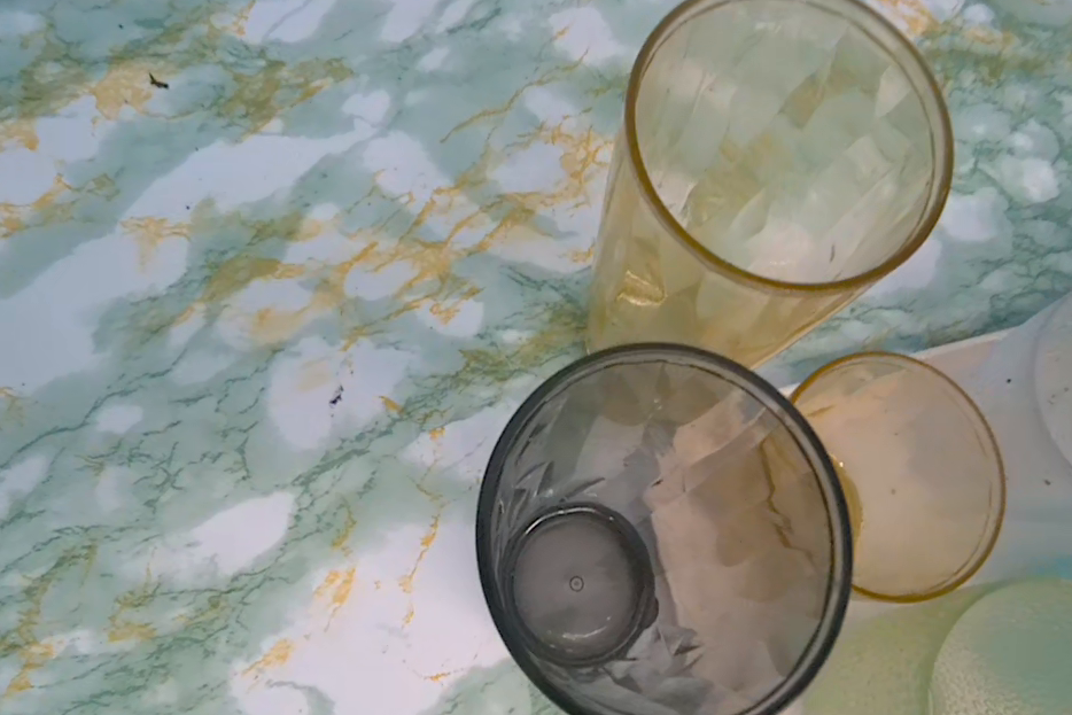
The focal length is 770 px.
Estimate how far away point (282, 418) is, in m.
0.311
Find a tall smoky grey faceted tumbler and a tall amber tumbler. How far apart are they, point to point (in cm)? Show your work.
Tall smoky grey faceted tumbler: pixel (621, 560), depth ≈ 29.8 cm
Tall amber tumbler: pixel (705, 269), depth ≈ 18.7 cm
Offset across the image ≈ 7.9 cm
Depth offset = 29.8 - 18.7 = 11.1 cm
Straight-line distance = √(offset across the image² + depth offset²) = √(7.9² + 11.1²) = 13.6 cm
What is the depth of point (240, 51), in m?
0.344
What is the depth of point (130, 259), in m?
0.320
